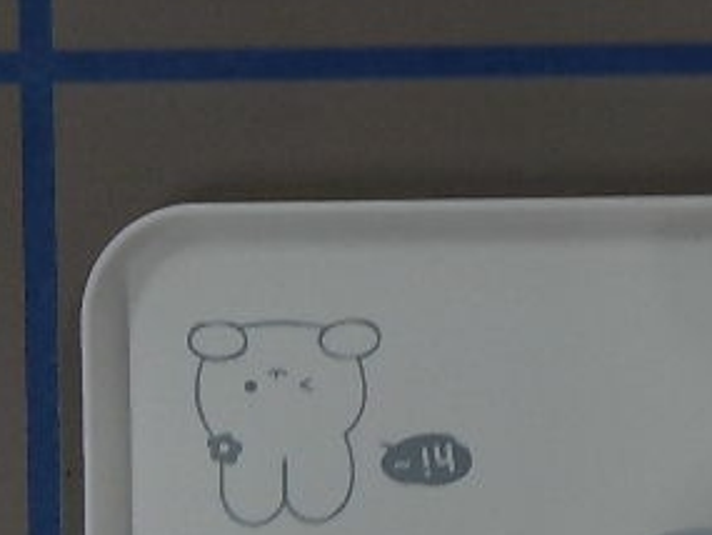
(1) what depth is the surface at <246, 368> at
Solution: 370 millimetres.
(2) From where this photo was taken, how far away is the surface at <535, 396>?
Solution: 362 millimetres.
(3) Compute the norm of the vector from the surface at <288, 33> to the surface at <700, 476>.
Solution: 190 millimetres.
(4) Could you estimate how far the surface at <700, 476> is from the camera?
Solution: 357 millimetres.
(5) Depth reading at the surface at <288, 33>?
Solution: 370 millimetres.
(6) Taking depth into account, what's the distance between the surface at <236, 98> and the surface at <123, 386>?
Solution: 97 millimetres.
